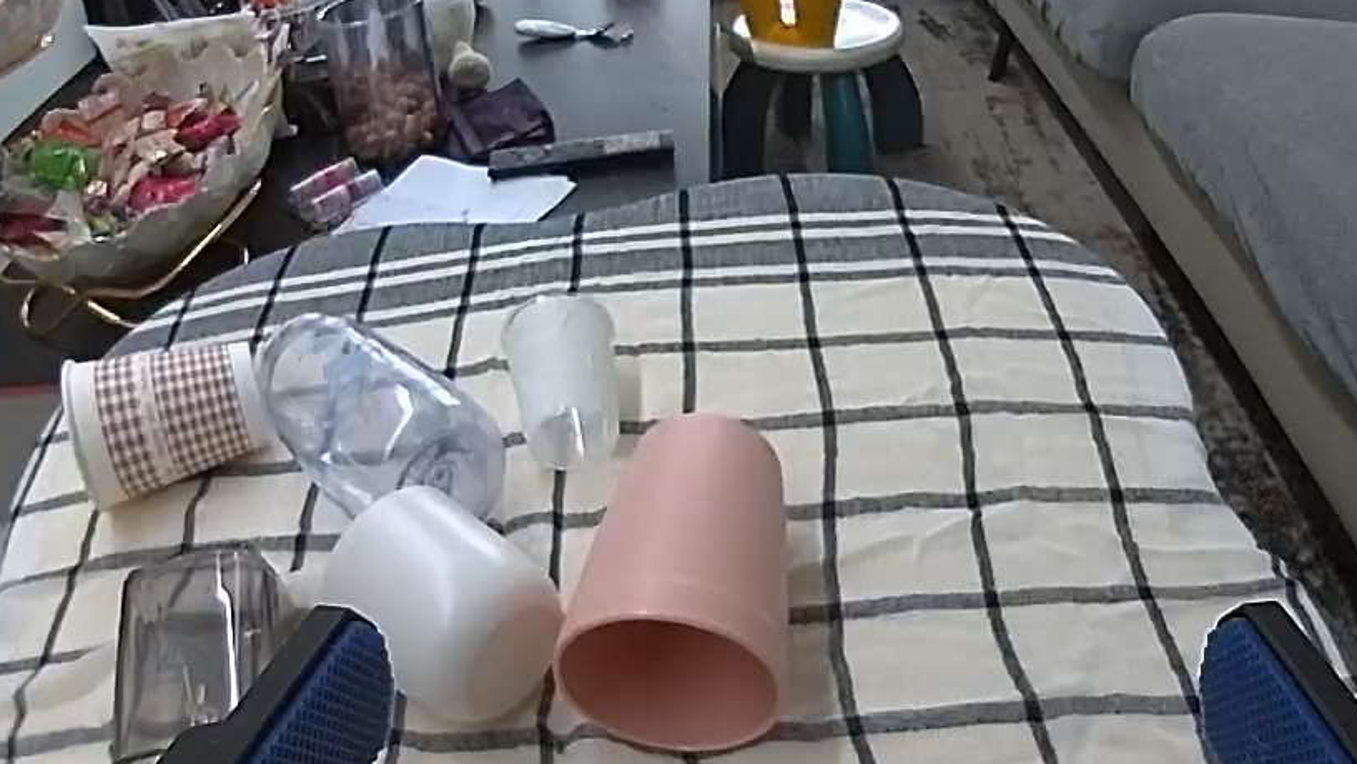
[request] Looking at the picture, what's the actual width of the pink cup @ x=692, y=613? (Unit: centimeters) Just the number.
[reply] 6.4
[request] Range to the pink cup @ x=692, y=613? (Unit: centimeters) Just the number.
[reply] 28.8
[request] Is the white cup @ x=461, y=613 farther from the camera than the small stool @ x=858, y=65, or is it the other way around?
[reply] small stool
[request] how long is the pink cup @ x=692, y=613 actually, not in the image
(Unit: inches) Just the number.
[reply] 4.7
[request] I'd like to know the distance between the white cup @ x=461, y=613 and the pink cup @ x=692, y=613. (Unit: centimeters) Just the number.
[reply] 7.9
